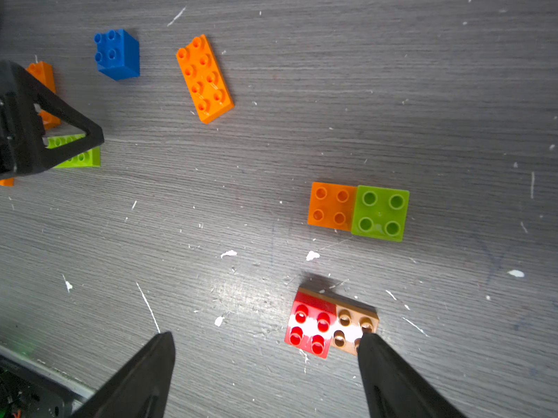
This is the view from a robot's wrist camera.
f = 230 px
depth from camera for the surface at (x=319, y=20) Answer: About 18.6cm.
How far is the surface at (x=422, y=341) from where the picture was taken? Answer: About 17.6cm.
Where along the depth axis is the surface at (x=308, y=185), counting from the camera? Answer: About 19.3cm.
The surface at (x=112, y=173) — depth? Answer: About 24.5cm.
